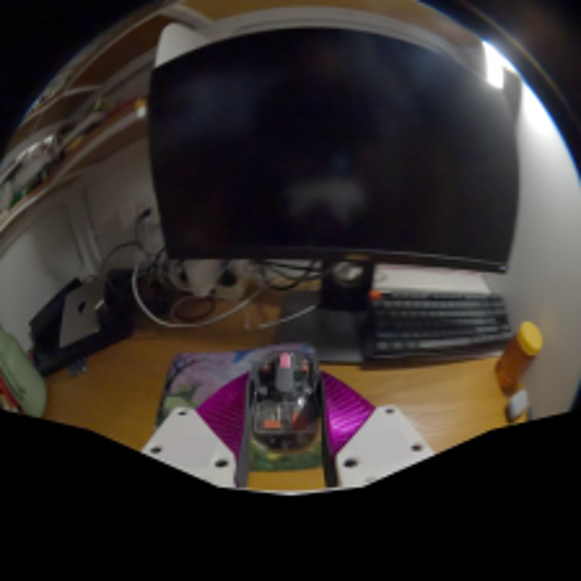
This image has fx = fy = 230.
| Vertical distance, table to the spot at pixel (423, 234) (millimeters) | 221 |
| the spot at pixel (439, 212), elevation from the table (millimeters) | 254 |
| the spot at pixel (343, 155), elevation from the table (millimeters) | 309 |
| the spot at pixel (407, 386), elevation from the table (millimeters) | 0 |
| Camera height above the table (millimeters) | 320 |
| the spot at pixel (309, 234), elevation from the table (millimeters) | 212 |
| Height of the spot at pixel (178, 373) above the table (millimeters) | 0 |
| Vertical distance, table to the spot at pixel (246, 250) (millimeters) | 192 |
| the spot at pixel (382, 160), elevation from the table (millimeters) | 308 |
